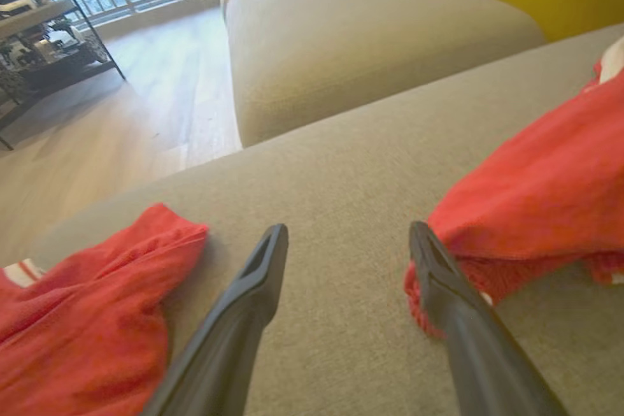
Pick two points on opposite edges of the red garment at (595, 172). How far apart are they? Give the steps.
Physical size: about 9.3 cm
Opposite edges: (585, 91), (610, 281)
Size in the image = sqrt((610 - 585)^2 + (281 - 91)^2) = 192 px
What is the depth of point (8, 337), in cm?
15.0
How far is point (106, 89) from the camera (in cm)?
177.0
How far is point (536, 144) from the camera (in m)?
0.145
